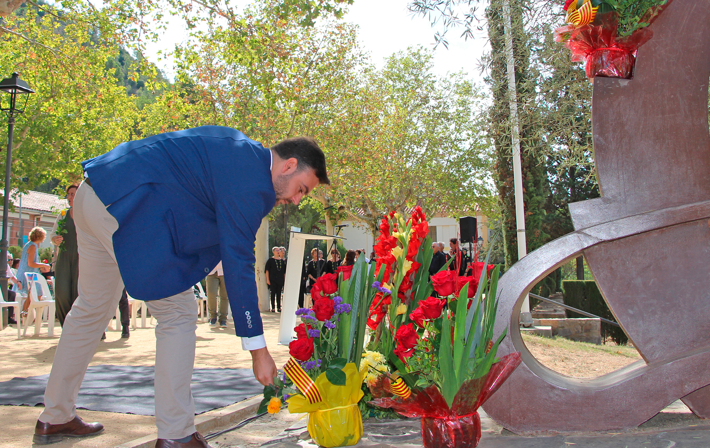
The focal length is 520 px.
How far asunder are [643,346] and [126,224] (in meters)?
2.45

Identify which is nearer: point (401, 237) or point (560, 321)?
point (401, 237)

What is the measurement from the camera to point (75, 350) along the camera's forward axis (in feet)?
7.98

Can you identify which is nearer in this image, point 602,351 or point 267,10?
point 602,351

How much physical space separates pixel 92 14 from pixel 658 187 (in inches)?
391

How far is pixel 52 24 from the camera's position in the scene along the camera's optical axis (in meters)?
13.7

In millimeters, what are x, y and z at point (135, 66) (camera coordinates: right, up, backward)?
(-4447, 3188, -10539)

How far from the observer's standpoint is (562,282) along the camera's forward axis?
1180cm

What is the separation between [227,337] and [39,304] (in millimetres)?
2527

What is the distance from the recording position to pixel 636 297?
8.46ft

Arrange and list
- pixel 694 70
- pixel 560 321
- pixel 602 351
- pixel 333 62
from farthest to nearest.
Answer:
pixel 333 62 > pixel 560 321 > pixel 602 351 > pixel 694 70

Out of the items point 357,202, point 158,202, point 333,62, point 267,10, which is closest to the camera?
point 158,202

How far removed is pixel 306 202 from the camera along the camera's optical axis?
3016cm

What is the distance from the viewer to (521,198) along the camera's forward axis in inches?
393

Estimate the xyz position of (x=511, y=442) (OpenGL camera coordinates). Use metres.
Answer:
(0.72, -1.00, -2.39)

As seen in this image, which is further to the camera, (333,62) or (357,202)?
(357,202)

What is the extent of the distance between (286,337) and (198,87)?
9.95 metres

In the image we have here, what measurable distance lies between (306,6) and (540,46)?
432 cm

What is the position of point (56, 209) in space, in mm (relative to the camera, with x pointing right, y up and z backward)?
(-17297, 819, -30156)

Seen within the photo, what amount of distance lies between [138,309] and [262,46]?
584 centimetres

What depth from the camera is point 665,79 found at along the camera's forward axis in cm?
265

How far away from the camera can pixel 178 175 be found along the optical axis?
2.17 metres

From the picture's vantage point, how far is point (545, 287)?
1227 centimetres
